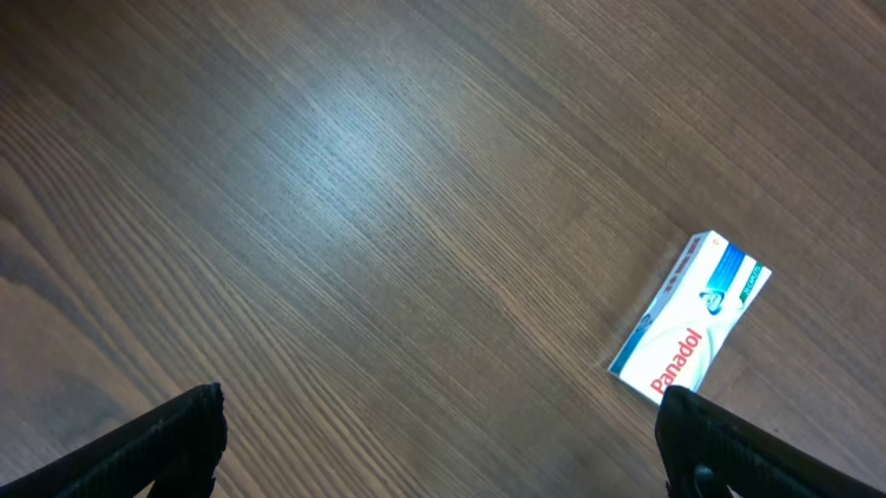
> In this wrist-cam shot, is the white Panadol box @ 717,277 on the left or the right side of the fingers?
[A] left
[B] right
[B]
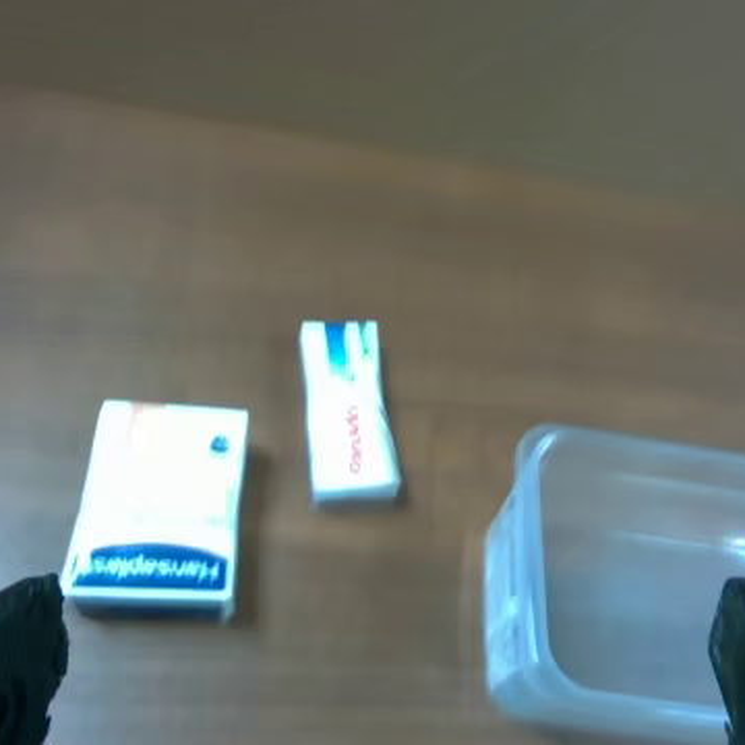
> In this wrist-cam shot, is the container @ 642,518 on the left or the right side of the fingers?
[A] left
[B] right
[B]
